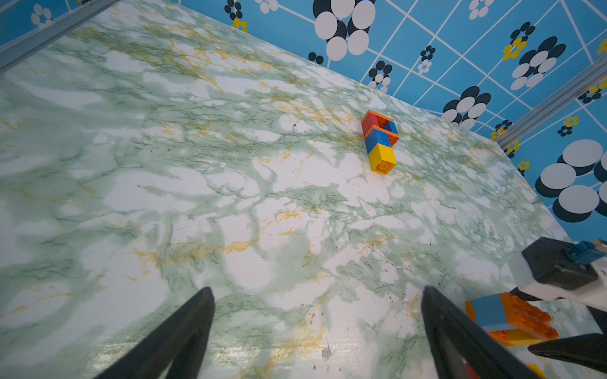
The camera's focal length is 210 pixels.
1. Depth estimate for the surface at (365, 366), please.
0.207 metres.
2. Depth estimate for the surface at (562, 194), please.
0.668 metres.
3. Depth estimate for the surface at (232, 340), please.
0.178 metres.
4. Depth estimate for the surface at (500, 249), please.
0.409 metres.
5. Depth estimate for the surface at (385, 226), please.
0.322 metres.
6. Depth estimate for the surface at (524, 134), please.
0.785 metres.
